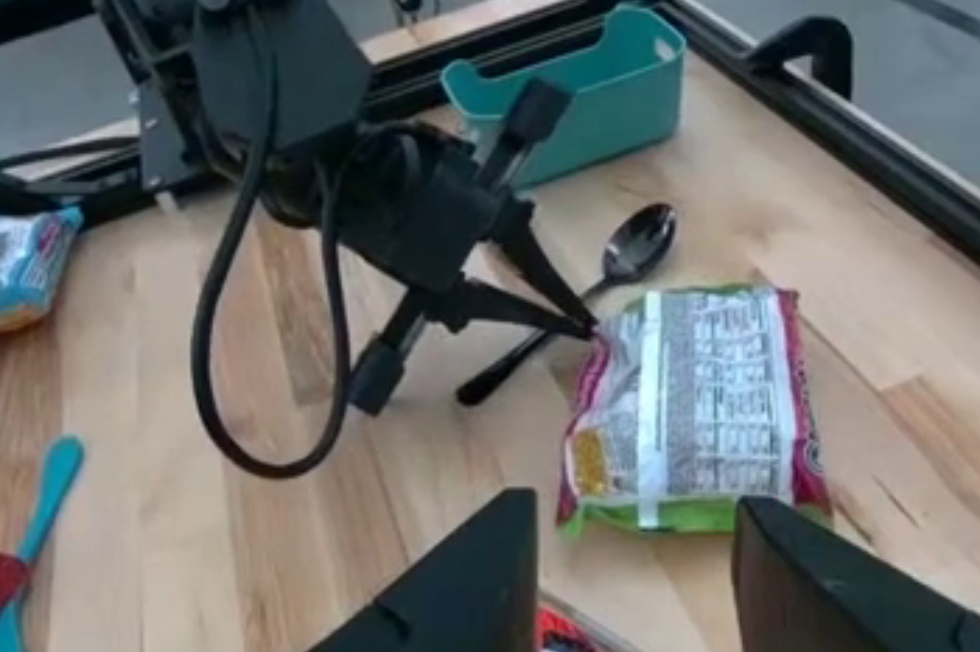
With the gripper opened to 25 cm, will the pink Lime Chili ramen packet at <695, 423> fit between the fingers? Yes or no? Yes
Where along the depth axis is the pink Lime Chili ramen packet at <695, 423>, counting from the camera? 37.2 cm
